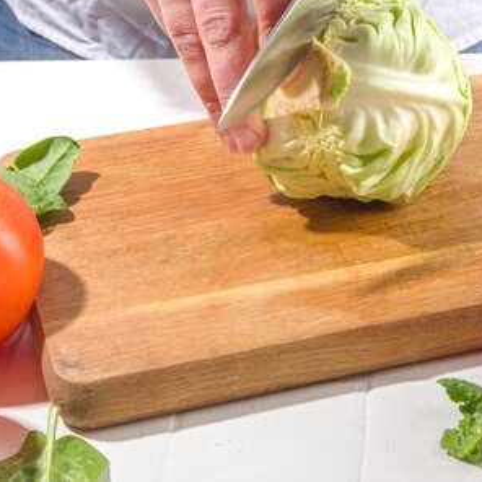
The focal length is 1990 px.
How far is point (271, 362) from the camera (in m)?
0.983
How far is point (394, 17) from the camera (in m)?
1.103
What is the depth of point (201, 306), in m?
1.014
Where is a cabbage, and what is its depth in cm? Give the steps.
Position in the image: (368, 105)
Edges: (302, 197), (429, 18)
Size in the image = sqrt((429 - 302)**2 + (197 - 18)**2) = 219 px
Actual size ~ 11.9 cm
Distance = focal length * actual size / size in the image = 1990 * 11.9 / 219 = 108.1 cm
